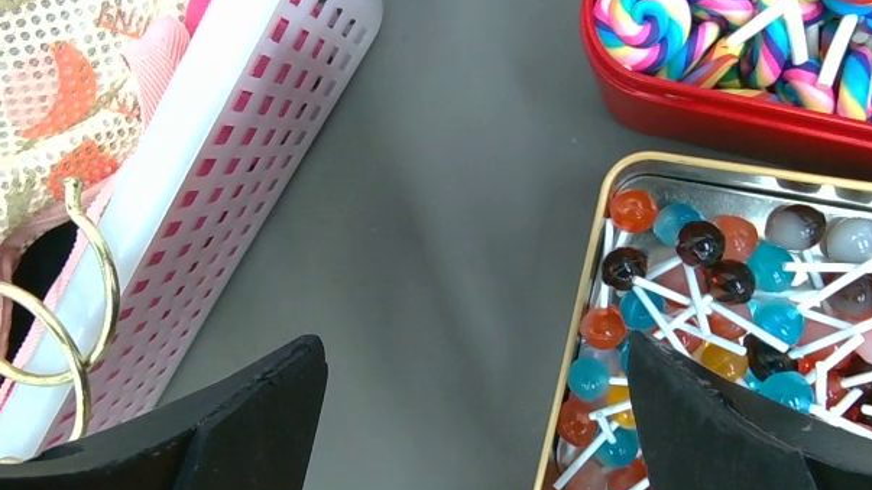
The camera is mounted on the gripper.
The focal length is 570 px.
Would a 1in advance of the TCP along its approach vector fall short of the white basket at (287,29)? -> Yes.
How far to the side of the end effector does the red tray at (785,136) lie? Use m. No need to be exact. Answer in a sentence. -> Taken left-right from the claw, the red tray at (785,136) is located 0.08m right.
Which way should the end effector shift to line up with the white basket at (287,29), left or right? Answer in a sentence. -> In the photo, the white basket at (287,29) is found to the left of the gripper.
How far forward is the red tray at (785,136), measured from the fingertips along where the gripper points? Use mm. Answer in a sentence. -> The fingertips would come level with the red tray at (785,136) after a forward move of 35mm.
